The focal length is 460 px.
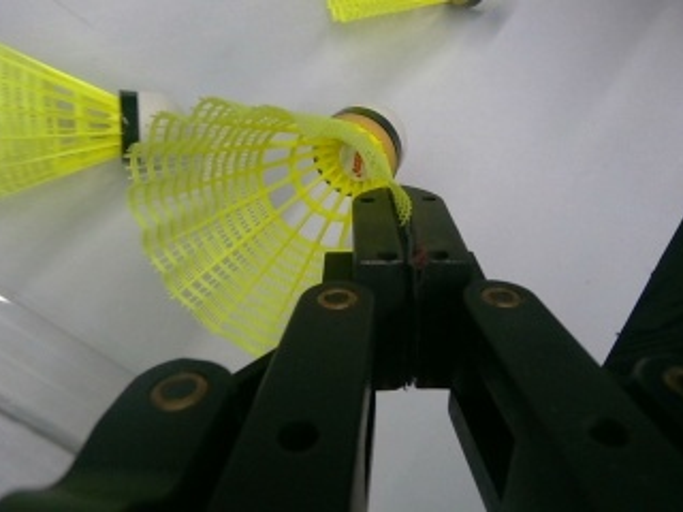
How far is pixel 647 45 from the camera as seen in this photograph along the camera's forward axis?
0.230 metres

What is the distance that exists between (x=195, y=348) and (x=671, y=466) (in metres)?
0.172

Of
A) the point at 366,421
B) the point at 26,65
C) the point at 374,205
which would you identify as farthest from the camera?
the point at 26,65

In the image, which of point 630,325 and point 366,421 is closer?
point 366,421

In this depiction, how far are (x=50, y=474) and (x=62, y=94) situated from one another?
0.140m

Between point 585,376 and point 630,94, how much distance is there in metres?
0.226

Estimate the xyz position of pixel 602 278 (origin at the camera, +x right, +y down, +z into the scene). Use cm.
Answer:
(12.9, 1.1, 22.0)

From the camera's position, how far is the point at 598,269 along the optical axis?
0.721ft

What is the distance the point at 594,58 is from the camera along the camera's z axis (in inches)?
8.84

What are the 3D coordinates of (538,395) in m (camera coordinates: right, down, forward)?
(0.025, 0.017, 0.056)

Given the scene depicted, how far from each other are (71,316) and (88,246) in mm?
28

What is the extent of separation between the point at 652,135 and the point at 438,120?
0.116 m

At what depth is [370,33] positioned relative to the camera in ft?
0.681

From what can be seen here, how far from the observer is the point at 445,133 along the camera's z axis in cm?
21.1

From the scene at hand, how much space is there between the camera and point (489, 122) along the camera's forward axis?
0.215 m

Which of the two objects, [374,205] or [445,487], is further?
[445,487]

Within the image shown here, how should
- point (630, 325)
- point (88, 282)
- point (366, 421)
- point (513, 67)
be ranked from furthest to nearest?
point (630, 325) → point (513, 67) → point (88, 282) → point (366, 421)

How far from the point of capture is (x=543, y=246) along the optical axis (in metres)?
0.216

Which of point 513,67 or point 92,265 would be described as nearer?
point 92,265

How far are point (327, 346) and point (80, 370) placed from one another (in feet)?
0.512

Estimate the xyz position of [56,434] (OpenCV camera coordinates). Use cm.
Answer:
(-10.9, 6.8, 18.2)

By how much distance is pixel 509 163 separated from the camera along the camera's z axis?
21.5 cm

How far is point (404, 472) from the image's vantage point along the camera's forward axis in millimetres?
201
